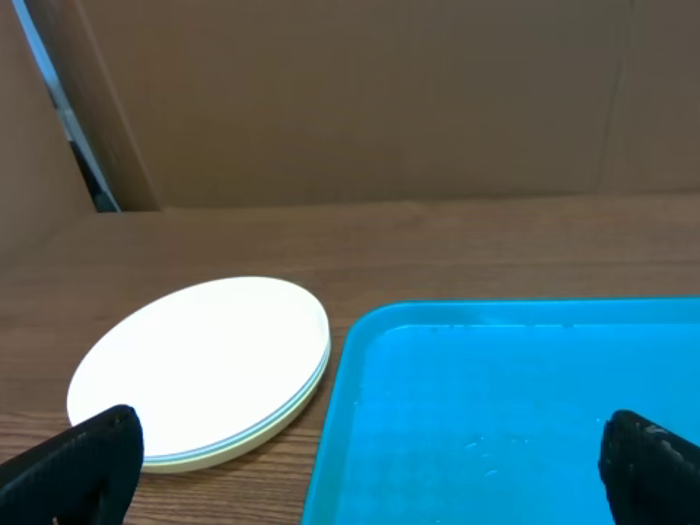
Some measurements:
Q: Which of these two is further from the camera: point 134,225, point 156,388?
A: Point 134,225
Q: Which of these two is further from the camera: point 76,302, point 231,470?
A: Point 76,302
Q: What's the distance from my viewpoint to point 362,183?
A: About 64.4 centimetres
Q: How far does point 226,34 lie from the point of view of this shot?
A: About 58.4 centimetres
